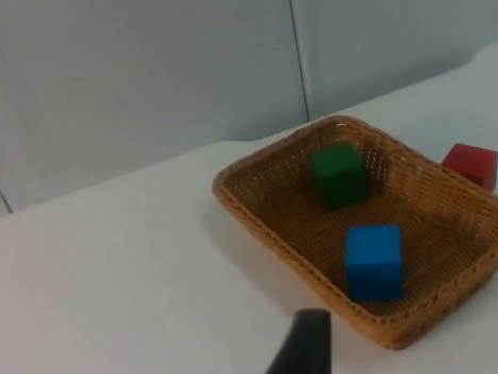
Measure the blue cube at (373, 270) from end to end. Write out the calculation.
Actual size ≈ 6.9 cm
Edge pixels: (372, 226), (374, 301)
Apparent size = √((374 - 372)² + (301 - 226)²) = 75 px
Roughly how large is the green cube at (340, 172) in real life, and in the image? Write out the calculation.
Actual size ≈ 6.6 cm
Edge pixels: (332, 147), (350, 204)
Apparent size = √((350 - 332)² + (204 - 147)²) = 60 px
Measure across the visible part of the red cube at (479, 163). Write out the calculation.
Actual size ≈ 5.3 cm
Edge pixels: (452, 149), (496, 173)
Apparent size = √((496 - 452)² + (173 - 149)²) = 50 px
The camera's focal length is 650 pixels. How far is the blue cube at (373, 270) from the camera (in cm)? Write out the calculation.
Depth = focal length · actual size / apparent size = 650 · 6.9 / 75 = 59.8 cm
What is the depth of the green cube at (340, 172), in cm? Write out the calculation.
Depth = focal length · actual size / apparent size = 650 · 6.6 / 60 = 71.5 cm
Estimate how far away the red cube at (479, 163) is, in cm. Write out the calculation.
Depth = focal length · actual size / apparent size = 650 · 5.3 / 50 = 68.9 cm
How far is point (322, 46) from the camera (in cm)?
86.0
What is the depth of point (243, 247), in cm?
69.5
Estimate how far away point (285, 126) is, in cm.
90.3
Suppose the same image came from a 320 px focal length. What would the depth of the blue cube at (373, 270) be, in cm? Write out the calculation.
Depth = focal length · actual size / apparent size = 320 · 6.9 / 75 = 29.4 cm
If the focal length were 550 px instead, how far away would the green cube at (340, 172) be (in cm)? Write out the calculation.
Depth = focal length · actual size / apparent size = 550 · 6.6 / 60 = 60.5 cm
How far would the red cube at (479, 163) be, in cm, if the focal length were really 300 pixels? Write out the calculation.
Depth = focal length · actual size / apparent size = 300 · 5.3 / 50 = 31.8 cm
